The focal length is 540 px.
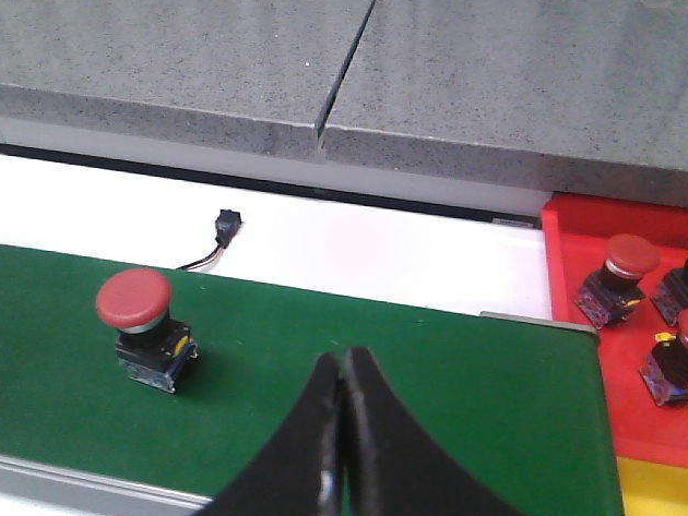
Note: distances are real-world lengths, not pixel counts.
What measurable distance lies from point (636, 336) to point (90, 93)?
527 millimetres

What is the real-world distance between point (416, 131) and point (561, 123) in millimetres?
132

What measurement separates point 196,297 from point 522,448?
22.9 cm

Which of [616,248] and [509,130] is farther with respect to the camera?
[509,130]

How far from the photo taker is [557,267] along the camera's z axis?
453mm

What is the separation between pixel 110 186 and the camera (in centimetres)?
56.3

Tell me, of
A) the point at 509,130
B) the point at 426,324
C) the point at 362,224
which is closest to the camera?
the point at 426,324

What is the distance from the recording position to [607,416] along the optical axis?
0.33 meters

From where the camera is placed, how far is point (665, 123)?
48.9cm

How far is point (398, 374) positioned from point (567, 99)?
33.5 centimetres

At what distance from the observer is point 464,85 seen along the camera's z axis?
0.53 meters

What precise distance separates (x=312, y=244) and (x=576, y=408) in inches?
10.58

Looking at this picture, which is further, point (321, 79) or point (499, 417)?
point (321, 79)

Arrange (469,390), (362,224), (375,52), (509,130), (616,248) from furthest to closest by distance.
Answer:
(375,52) > (362,224) > (509,130) > (616,248) > (469,390)

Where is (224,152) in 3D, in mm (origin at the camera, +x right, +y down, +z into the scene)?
(-121, -107, 542)

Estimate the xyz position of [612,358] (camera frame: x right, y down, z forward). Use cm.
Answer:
(20.9, 7.8, 42.6)

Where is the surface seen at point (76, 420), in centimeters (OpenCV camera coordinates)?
(-15.4, 9.4, 31.4)

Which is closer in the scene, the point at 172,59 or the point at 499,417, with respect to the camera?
the point at 499,417

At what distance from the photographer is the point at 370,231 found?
52.2cm

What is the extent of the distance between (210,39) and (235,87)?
0.358 ft

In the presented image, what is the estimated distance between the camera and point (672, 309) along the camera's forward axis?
1.443 feet

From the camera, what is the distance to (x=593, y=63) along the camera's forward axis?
22.27 inches

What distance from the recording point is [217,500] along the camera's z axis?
6.6 centimetres
